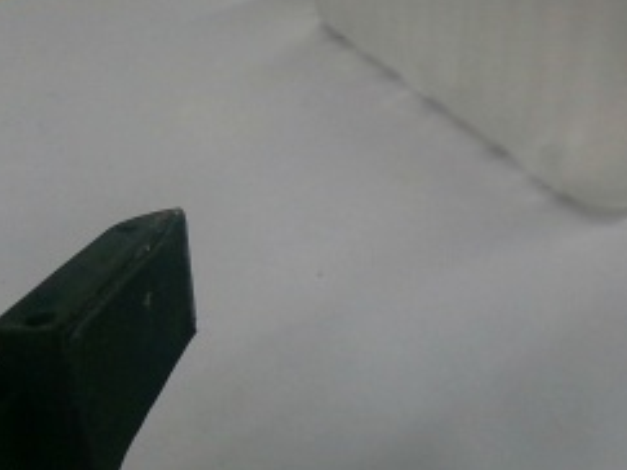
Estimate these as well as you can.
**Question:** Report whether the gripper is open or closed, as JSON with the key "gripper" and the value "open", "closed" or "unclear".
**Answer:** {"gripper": "unclear"}

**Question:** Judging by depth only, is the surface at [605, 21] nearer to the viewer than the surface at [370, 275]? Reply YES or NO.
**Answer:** YES.

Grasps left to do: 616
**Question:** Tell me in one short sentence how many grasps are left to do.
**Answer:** There are 616 grasps left to do.

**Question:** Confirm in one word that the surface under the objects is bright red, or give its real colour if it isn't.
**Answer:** White

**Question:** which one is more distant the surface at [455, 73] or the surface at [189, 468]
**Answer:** The surface at [455, 73].

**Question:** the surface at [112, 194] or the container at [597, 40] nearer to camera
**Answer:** The container at [597, 40].

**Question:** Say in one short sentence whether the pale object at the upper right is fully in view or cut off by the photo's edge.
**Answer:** It is cut off by the photo's edge.

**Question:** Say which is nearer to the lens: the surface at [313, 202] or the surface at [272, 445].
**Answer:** The surface at [272, 445].

